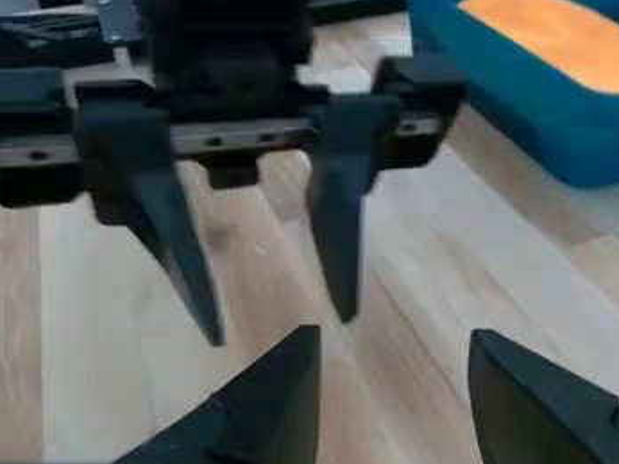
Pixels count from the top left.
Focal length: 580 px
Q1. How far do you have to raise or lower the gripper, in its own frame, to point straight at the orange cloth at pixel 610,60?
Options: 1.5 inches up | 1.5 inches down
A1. 1.5 inches up

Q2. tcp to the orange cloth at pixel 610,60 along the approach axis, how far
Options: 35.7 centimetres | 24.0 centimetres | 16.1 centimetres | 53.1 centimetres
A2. 35.7 centimetres

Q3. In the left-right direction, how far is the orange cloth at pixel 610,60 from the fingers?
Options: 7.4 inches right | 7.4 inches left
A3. 7.4 inches right

